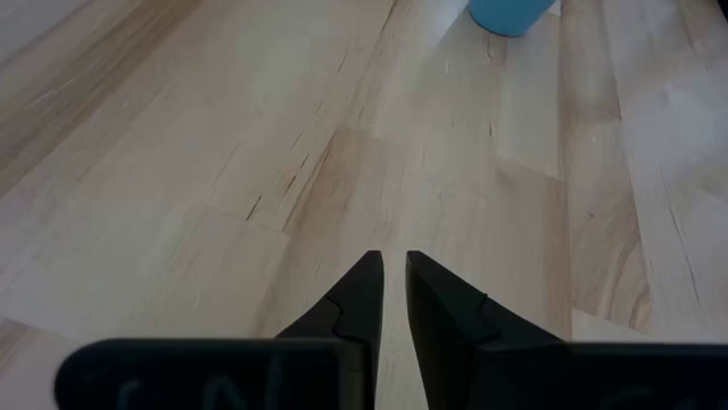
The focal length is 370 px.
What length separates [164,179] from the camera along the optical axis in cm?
16.8

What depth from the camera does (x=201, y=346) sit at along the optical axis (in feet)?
0.114

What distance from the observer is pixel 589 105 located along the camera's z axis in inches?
10.50

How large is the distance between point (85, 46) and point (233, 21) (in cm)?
8.1

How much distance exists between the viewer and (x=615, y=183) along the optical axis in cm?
23.1

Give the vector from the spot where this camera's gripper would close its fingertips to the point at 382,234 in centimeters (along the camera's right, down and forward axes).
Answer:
(-0.2, -0.7, 6.8)

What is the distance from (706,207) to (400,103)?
0.695 feet

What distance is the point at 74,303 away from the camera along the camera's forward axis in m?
0.136

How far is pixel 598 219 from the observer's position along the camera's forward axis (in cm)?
21.3

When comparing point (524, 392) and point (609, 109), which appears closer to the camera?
point (524, 392)

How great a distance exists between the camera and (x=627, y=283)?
0.639 ft

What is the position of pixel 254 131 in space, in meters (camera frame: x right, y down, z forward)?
(-0.059, -0.040, 0.192)

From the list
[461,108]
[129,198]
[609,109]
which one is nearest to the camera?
[129,198]

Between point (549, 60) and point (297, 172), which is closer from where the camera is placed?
point (297, 172)

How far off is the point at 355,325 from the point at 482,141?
0.612 ft

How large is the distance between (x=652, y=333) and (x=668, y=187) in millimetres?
111

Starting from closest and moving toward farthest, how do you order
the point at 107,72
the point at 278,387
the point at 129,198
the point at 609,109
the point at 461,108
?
1. the point at 278,387
2. the point at 129,198
3. the point at 107,72
4. the point at 461,108
5. the point at 609,109

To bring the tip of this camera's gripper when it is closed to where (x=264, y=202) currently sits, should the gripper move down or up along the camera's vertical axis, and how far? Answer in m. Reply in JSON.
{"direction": "up", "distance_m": 0.022}

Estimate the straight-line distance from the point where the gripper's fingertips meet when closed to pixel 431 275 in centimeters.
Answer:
2.4

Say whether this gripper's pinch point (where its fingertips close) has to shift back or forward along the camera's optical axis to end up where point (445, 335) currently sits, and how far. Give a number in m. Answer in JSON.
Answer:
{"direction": "back", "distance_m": 0.038}

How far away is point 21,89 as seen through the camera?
0.174 meters

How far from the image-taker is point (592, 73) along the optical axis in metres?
0.289

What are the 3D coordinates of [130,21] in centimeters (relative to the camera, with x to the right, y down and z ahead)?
(-13.7, -10.9, 21.1)

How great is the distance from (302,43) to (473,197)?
0.144m

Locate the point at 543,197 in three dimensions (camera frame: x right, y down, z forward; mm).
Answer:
(102, -6, 212)

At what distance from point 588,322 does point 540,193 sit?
0.074 meters
